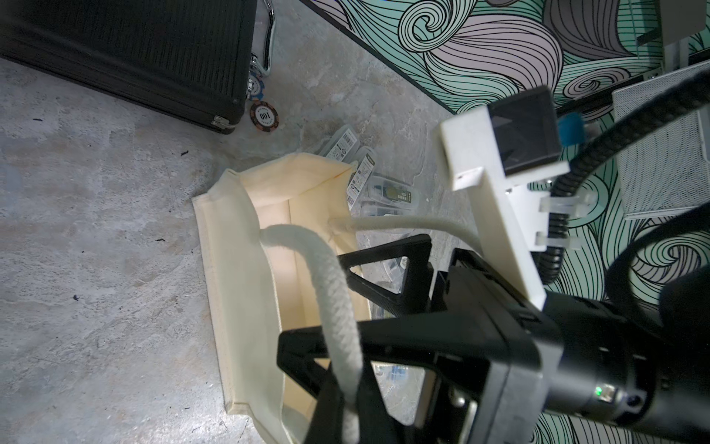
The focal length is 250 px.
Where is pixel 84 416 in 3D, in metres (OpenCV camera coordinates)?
(-0.235, 0.157, 0.218)

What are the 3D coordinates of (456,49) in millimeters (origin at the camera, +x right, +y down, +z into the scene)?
(234, -364, 544)

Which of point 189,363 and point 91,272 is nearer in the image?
point 91,272

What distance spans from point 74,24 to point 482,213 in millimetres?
341

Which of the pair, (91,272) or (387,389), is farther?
(387,389)

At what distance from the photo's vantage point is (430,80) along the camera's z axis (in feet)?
2.048

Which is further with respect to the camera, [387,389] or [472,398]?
[387,389]

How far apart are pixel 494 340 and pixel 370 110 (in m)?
0.487

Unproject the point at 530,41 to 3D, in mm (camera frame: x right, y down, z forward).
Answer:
(381, -365, 523)

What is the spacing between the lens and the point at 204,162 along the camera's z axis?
0.299 metres

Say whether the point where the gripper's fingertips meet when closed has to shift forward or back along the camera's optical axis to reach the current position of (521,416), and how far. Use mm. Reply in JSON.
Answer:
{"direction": "back", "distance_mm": 18}

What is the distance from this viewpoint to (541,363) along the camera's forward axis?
0.260 feet

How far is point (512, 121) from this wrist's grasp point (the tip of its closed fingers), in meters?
0.116

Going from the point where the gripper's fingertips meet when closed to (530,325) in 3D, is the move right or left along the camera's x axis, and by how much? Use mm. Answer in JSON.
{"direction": "right", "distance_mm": 70}

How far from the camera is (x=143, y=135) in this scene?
0.870 feet

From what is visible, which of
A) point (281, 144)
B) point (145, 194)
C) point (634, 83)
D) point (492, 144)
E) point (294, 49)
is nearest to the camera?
point (492, 144)

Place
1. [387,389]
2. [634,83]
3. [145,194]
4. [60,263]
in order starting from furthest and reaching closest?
[634,83] → [387,389] → [145,194] → [60,263]

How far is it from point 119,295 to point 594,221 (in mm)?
975

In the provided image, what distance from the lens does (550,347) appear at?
0.090 m

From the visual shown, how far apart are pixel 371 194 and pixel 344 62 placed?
24.0cm

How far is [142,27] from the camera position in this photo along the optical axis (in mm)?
233

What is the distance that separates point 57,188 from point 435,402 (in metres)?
0.337

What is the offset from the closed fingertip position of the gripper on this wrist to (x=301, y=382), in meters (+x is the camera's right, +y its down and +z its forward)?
(-0.022, 0.013, 0.013)

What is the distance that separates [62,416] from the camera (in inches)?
8.29

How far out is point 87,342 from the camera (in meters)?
0.224

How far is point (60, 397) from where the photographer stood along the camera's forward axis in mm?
211

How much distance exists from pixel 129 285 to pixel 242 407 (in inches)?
6.83
